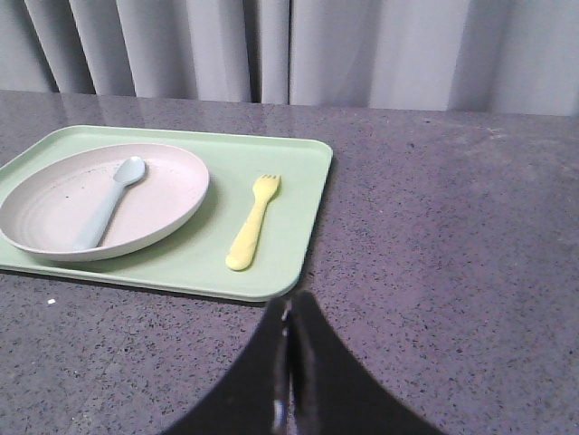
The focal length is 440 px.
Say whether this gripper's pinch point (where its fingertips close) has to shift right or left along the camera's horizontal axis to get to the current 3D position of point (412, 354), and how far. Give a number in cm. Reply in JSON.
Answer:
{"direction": "right", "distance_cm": 8.4}

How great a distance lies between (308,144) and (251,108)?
169 millimetres

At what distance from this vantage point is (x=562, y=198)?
453mm

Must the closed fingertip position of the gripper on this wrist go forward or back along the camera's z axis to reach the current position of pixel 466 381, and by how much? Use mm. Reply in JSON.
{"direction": "forward", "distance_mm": 173}

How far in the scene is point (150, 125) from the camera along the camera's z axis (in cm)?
64.0

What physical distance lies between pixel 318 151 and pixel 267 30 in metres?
0.214

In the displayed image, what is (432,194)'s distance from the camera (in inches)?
18.47

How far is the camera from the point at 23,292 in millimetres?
373

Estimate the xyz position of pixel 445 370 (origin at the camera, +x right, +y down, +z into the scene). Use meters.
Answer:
(0.105, 0.108, 0.297)

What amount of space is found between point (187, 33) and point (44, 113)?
25.1 cm

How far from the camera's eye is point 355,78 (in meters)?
0.668

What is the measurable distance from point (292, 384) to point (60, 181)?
47.2 centimetres

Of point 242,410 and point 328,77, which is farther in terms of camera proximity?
point 328,77

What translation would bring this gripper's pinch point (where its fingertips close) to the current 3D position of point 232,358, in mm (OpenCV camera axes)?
(-41, 74, 196)

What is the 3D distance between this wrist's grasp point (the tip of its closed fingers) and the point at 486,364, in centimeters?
23.6

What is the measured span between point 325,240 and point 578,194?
26.9 centimetres

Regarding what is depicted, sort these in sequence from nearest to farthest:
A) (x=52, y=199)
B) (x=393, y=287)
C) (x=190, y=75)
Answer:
(x=393, y=287) < (x=52, y=199) < (x=190, y=75)

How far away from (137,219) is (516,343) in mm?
339

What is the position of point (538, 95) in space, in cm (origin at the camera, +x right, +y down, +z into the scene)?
(34.7, -15.3, 61.8)

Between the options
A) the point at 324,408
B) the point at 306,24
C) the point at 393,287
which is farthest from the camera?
the point at 306,24

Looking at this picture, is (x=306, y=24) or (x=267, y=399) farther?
(x=306, y=24)

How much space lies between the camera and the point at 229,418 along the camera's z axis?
0.210ft

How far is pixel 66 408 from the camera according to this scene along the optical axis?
287 millimetres

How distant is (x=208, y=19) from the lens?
64.2 cm

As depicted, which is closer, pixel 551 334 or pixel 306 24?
pixel 551 334

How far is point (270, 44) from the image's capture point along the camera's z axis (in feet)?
2.115

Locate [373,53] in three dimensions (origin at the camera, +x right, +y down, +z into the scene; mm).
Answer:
(124, -219, 641)
